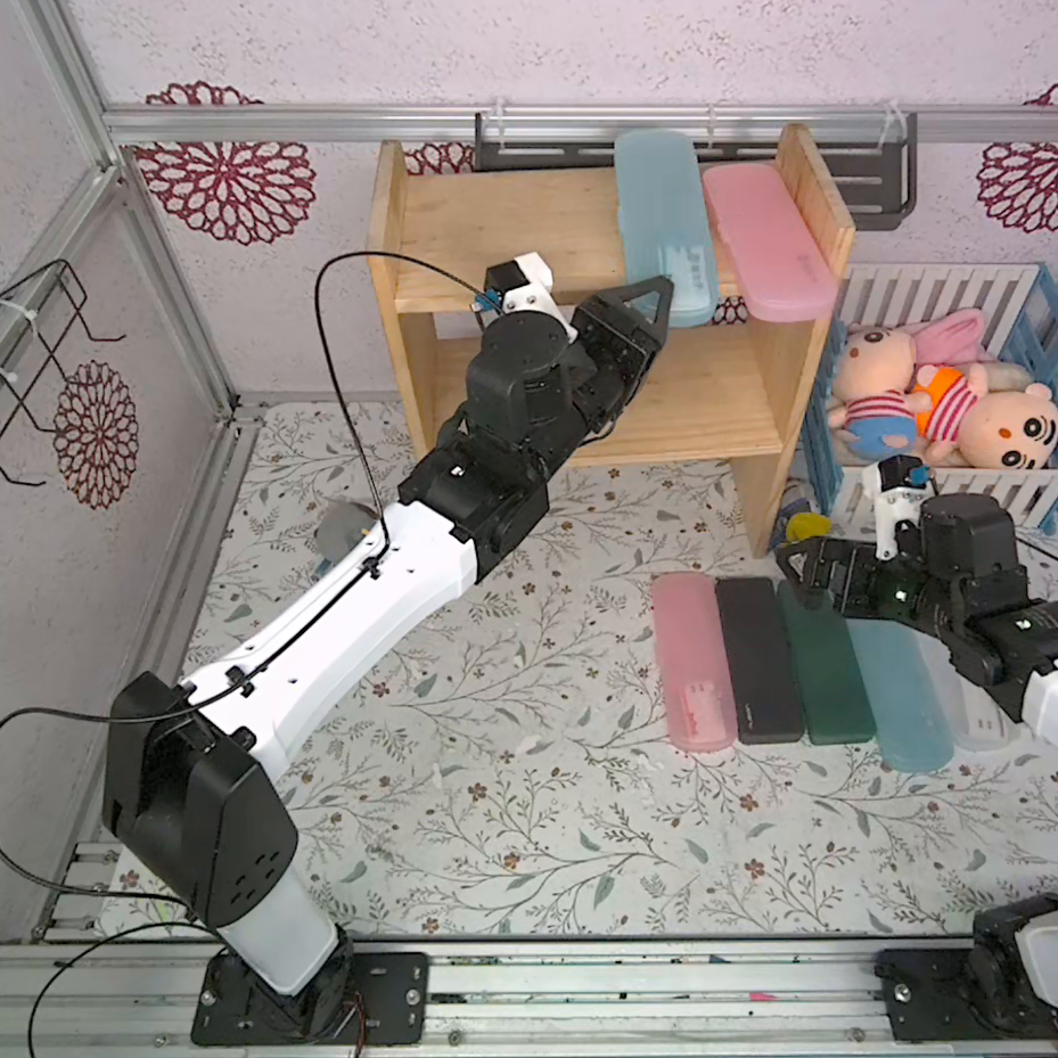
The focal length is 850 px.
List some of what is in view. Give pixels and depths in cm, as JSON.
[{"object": "dark grey pencil case", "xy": [767, 673], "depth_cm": 94.3}, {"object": "cartoon boy plush doll", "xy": [959, 418], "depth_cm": 105.5}, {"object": "pink rabbit plush doll", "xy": [876, 415], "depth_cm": 105.9}]
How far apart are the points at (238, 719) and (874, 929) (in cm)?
64.6
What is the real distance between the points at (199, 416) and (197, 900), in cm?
93.5
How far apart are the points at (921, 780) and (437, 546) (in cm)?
62.9
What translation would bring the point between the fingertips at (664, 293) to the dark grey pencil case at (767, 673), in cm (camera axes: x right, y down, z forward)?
13.6, 37.2, 23.7
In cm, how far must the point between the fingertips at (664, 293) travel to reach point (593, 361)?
11.8
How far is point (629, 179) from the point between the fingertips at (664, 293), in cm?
16.9
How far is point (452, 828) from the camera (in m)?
0.856
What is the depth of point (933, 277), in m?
1.113
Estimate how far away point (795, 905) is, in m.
0.808
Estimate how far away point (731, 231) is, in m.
0.756
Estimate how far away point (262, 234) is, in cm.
107.4
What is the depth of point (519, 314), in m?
0.558
